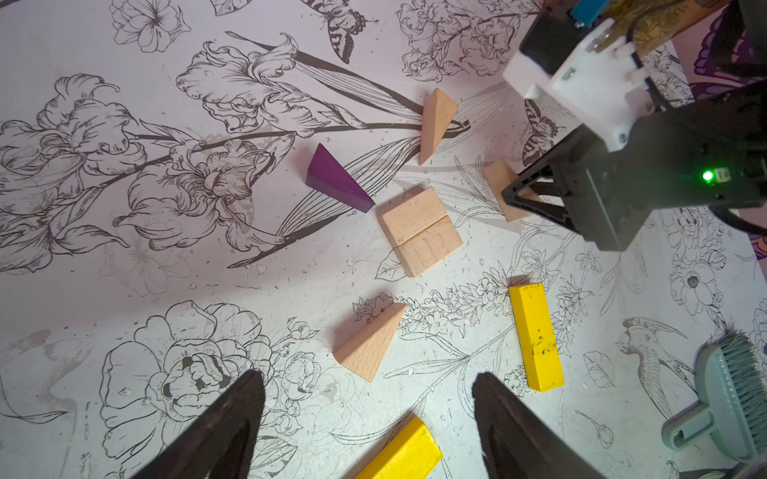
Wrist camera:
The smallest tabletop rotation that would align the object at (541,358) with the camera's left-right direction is 81°.
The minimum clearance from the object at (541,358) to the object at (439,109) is 145 mm.
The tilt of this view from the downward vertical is 22°.
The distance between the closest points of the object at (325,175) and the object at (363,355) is 76 mm.
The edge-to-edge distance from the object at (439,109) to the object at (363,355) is 130 mm.
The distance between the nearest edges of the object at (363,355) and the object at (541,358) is 122 mm.
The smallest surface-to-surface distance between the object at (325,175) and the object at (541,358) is 161 mm.
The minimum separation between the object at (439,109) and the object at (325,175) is 74 mm.
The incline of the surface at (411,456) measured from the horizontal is 1°.
